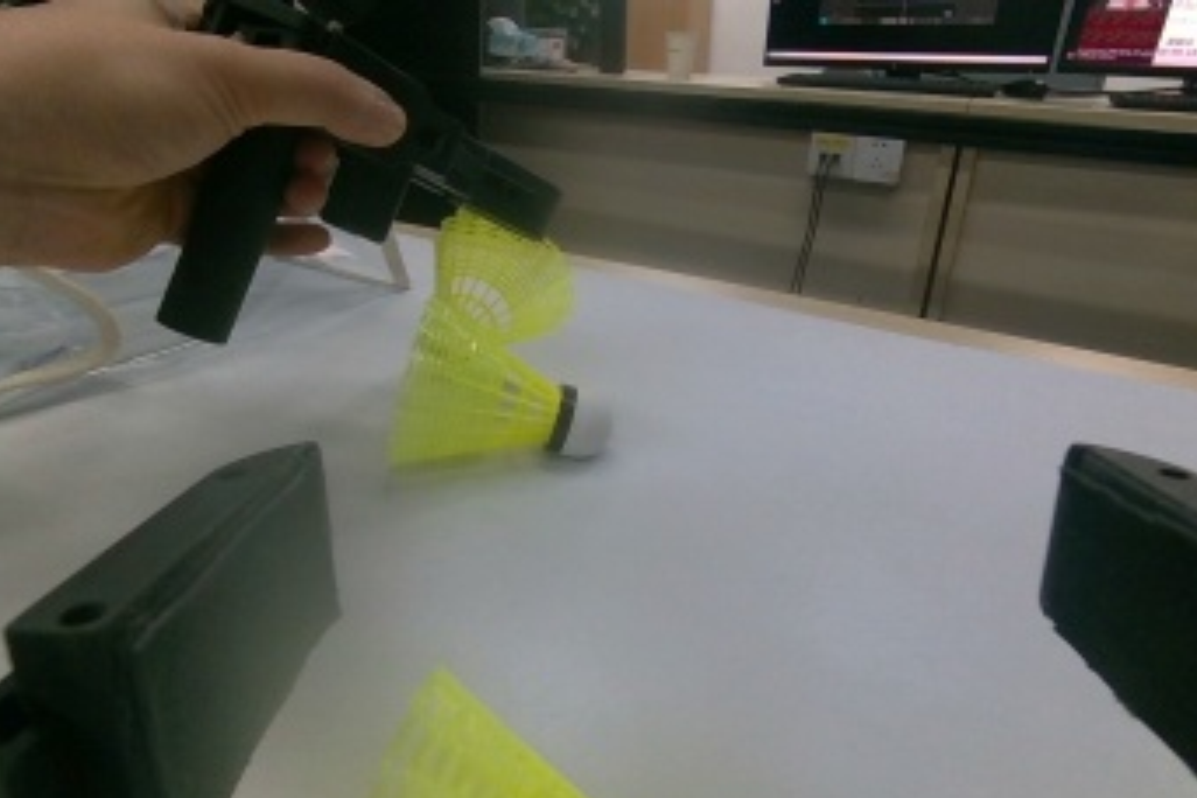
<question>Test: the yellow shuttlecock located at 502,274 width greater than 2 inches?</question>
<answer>No</answer>
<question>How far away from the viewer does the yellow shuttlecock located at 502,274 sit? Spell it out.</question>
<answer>Twelve inches</answer>
